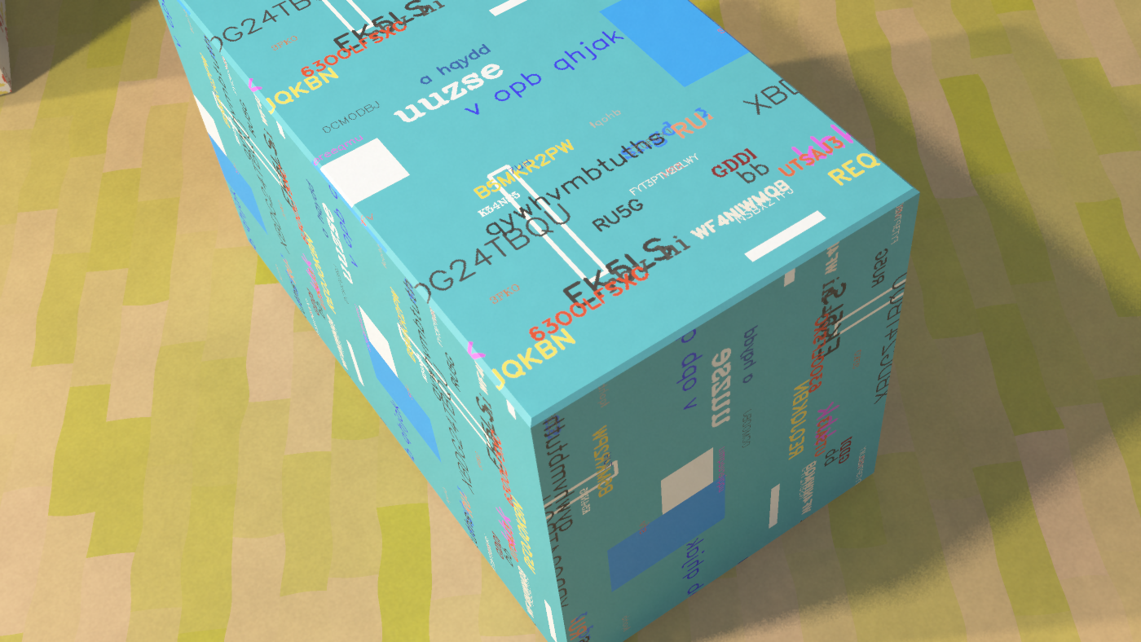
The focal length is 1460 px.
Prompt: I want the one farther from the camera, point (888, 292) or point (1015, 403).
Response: point (1015, 403)

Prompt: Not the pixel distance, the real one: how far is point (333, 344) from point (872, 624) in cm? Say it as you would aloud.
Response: twelve centimetres

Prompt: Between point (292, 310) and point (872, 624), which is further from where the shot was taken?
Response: point (292, 310)

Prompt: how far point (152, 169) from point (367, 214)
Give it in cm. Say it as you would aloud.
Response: fourteen centimetres

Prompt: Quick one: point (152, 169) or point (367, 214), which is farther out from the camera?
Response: point (152, 169)

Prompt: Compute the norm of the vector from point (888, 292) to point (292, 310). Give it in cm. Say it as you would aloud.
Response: fourteen centimetres

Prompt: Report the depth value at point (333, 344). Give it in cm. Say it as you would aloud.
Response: thirty centimetres

